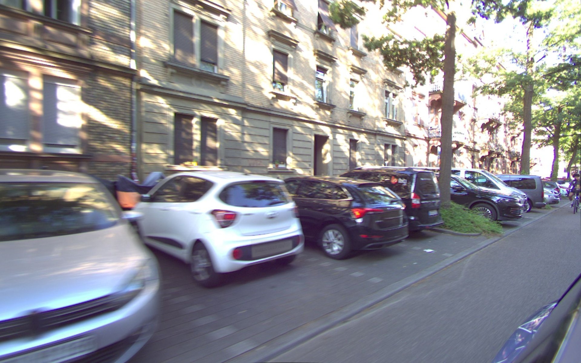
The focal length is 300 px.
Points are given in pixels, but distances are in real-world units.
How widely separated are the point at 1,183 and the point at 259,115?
34.8ft

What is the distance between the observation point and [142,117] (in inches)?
383

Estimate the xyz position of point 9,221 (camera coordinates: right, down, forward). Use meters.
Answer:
(-3.66, 0.55, 3.97)

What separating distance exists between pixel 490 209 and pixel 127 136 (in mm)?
11801

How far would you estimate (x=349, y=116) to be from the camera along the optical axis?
1744 cm

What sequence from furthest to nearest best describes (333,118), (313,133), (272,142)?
1. (333,118)
2. (313,133)
3. (272,142)

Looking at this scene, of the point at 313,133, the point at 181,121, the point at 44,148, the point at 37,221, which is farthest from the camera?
the point at 313,133

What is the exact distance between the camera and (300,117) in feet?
47.9

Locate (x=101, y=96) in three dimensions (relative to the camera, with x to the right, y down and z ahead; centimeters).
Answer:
(-550, -234, 891)

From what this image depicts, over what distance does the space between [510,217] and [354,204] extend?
716 cm

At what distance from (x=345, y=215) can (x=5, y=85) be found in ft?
29.5

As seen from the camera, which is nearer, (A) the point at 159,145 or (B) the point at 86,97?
(B) the point at 86,97

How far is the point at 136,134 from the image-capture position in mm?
9693

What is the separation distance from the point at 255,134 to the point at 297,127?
264 centimetres

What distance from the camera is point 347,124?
17.1m

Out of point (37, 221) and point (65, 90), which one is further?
point (65, 90)

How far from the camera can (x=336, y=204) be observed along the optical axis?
18.4ft

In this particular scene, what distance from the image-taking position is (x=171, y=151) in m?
10.4

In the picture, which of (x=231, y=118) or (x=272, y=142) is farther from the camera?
(x=272, y=142)

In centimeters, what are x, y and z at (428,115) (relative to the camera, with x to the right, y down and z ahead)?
(1156, -493, 2452)

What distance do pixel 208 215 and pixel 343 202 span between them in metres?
2.52

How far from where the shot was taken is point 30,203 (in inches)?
162

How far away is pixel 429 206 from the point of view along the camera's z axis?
7240mm
